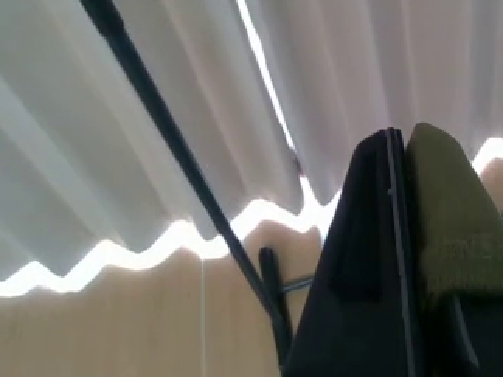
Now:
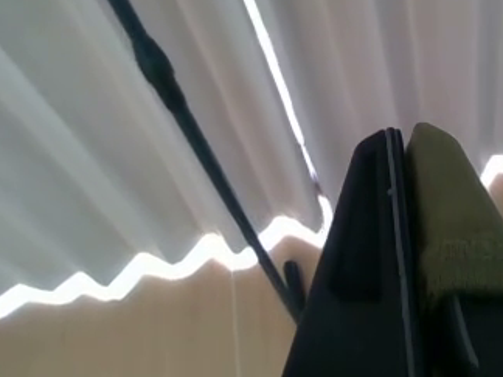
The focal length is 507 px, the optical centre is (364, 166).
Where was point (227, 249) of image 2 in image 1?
[198, 236]
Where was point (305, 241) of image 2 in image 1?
[283, 225]
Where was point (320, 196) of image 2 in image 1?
[301, 176]
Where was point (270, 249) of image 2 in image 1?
[245, 235]
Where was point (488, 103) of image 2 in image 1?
[485, 75]
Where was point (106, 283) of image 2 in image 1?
[63, 273]
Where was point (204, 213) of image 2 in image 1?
[174, 198]
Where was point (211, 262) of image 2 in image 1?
[181, 251]
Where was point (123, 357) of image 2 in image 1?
[78, 354]
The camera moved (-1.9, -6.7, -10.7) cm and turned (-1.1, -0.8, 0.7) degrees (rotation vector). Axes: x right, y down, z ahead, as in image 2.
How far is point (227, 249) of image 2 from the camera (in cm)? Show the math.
Match in image 1: (198, 236)
Lens distortion: small
Without the rotation = (198, 236) rotated by (1.1, 0.8, -0.7) degrees = (207, 228)
Parallax in y = 228 - 249 = -21 px
Pixels from centre = 228 - 166 = 62 px
Depth = (focal length · move down - pixels from centre · move ahead) / parallax = (507 · (-6.7) - 62 · (-10.7)) / (-21) = (-3396.9 - (-663.4)) / (-21) = -2733.5 / (-21) = 130.2 cm
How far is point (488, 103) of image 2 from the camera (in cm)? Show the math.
Match in image 1: (485, 75)
Lens distortion: small
Without the rotation = (485, 75) rotated by (1.1, 0.8, -0.7) degrees = (492, 63)
Parallax in y = 63 - 103 = -40 px
Pixels from centre = 63 - 166 = -103 px
Depth = (focal length · move down - pixels from centre · move ahead) / parallax = (507 · (-6.7) - (-103) · (-10.7)) / (-40) = (-3396.9 - 1102.1) / (-40) = -4499 / (-40) = 112.5 cm
